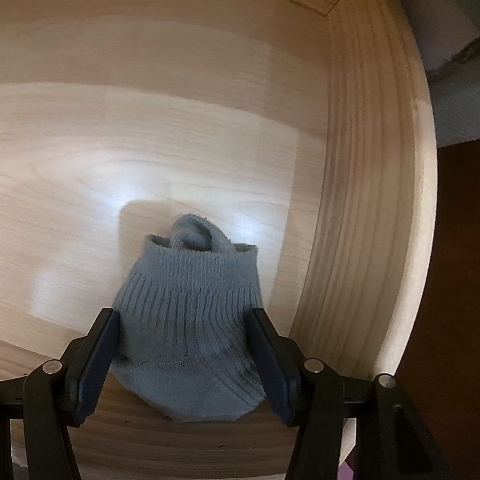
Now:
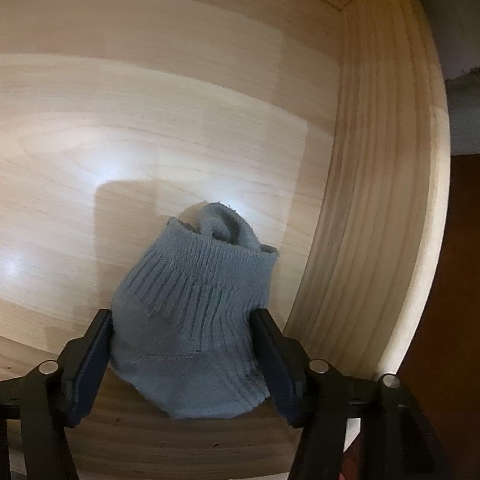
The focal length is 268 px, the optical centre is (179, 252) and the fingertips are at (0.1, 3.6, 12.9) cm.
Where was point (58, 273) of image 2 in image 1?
[71, 285]
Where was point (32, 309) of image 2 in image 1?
[47, 321]
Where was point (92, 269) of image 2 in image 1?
[102, 282]
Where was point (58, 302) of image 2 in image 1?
[71, 313]
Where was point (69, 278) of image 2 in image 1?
[81, 290]
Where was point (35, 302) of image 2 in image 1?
[50, 314]
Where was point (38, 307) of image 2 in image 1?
[51, 317]
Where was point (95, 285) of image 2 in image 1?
[104, 297]
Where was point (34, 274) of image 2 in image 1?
[49, 288]
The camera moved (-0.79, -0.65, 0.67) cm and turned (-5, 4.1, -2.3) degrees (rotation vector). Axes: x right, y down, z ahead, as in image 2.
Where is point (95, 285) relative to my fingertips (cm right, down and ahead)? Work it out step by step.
In image 1: (104, 297)
Lens distortion: small
Corrected for the turn = (104, 297) rotated by (5, -4.1, 2.3) degrees = (82, 271)
Parallax in y = 271 − 285 = -14 px
Pixels from centre = 271 − 252 = 19 px
Depth = (focal length × move down − pixels from centre × move ahead) / parallax = (268 × (-0.65) − 19 × 0.67) / (-14) = (-174.2 − 12.73) / (-14) = -186.93 / (-14) = 13.4 cm
Right of the camera ≈ -4.4 cm
Down from the camera ≈ 1.7 cm
From the fingertips = (right, down, depth) − fingertips = (-4.4, 1.7, 13.4) − (0.1, 3.6, 12.9) = (-4.5, -1.9, 0.5) cm
Between the fingers? maybe
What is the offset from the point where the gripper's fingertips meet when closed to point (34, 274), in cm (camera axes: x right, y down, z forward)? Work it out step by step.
In image 1: (49, 288)
Lens distortion: significant, but it mostly cancels in the depth
Corrected for the turn = (49, 288) rotated by (5, -4.1, 2.3) degrees = (25, 260)
Parallax in y = 260 − 274 = -14 px
Pixels from centre = 260 − 252 = 8 px
Depth = (focal length × move down − pixels from centre × move ahead) / parallax = (268 × (-0.65) − 8 × 0.67) / (-14) = (-174.2 − 5.36) / (-14) = -179.56 / (-14) = 12.8 cm
Right of the camera ≈ -7.8 cm
Down from the camera ≈ 1.2 cm
From the fingertips = (right, down, depth) − fingertips = (-7.8, 1.2, 12.8) − (0.1, 3.6, 12.9) = (-7.9, -2.4, -0.1) cm
Between the fingers? no
